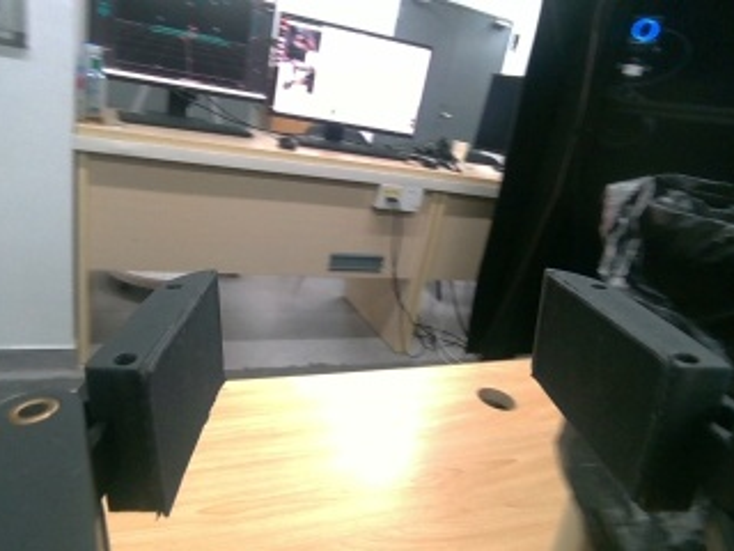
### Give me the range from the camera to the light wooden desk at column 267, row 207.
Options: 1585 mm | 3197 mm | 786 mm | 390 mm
1585 mm

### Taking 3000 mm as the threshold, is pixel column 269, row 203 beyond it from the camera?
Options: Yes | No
No

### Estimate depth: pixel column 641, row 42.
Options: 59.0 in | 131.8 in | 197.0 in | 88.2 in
59.0 in

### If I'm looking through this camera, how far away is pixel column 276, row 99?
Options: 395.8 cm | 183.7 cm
183.7 cm

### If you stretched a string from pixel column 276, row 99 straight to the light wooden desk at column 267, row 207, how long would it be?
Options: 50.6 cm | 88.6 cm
50.6 cm

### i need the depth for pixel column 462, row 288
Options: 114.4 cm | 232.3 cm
232.3 cm

